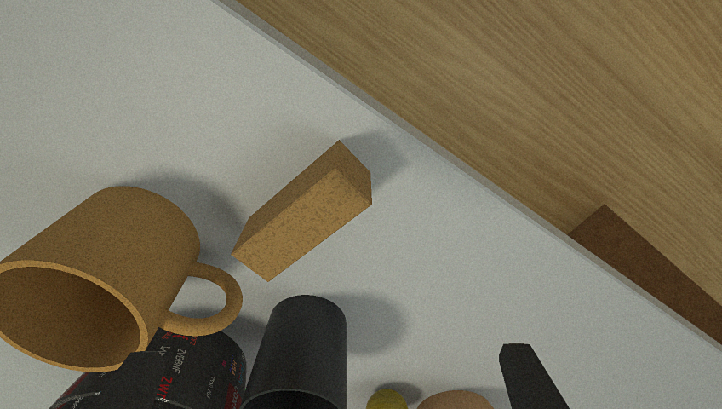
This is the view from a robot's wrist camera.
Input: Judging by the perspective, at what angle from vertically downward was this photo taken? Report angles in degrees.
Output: Approximately 31°
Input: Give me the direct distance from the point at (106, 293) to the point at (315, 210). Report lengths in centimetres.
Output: Approximately 17.0 cm
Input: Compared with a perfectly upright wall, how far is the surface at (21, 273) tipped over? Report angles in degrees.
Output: Approximately 1°
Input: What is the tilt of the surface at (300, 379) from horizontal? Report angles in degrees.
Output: Approximately 89°
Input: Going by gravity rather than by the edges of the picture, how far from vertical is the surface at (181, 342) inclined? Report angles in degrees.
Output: Approximately 12°
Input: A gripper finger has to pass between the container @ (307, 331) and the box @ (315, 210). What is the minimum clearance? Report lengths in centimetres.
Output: Approximately 5.0 cm
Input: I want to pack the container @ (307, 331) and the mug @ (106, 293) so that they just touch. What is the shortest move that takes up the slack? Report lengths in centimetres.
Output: Approximately 3.5 cm
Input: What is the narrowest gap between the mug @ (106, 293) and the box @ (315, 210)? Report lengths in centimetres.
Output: Approximately 2.6 cm
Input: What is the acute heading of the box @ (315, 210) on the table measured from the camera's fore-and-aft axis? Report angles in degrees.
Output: Approximately 49°
